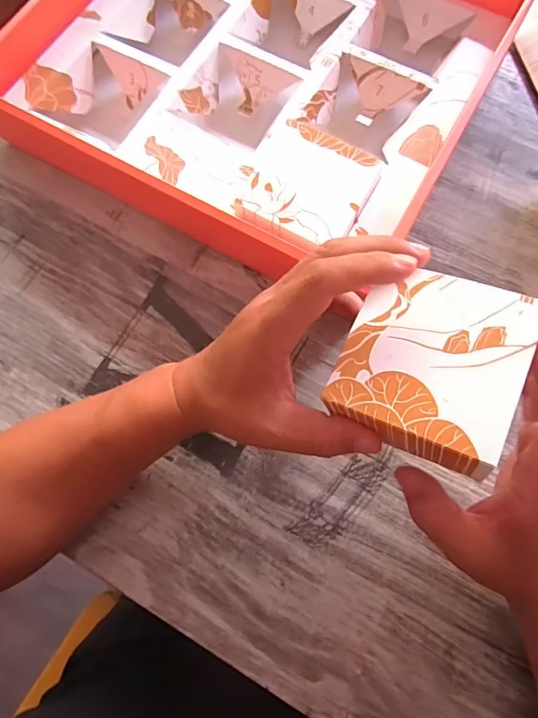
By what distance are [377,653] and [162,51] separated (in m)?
0.555

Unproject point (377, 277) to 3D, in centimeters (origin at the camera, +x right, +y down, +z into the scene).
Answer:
(5.1, -3.8, 20.9)

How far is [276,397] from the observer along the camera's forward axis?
242mm

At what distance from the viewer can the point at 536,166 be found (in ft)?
1.281

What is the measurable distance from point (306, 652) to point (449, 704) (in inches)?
3.89

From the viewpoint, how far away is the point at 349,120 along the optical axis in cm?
40.0

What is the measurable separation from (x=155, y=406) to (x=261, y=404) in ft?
0.223

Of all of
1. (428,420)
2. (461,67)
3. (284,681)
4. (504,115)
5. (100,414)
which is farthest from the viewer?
(504,115)

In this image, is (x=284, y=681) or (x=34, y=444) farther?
(x=284, y=681)

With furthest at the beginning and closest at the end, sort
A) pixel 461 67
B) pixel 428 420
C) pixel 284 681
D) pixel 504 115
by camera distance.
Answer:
pixel 504 115 → pixel 461 67 → pixel 284 681 → pixel 428 420

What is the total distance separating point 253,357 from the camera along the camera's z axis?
0.235m

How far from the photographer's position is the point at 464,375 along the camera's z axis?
0.208m

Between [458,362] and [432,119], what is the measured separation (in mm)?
258

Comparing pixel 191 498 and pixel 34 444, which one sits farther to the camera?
pixel 191 498

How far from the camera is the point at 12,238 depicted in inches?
15.79

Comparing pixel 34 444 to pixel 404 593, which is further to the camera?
pixel 404 593

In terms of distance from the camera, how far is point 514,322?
210mm

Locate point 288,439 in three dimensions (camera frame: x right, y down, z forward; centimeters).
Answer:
(1.1, 4.2, 23.4)

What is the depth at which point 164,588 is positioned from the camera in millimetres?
325

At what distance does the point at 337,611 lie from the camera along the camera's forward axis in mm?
317

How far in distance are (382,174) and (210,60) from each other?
0.187 metres

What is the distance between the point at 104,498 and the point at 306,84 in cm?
36.6

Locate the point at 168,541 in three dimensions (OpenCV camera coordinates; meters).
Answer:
(-0.072, 0.133, 0.332)
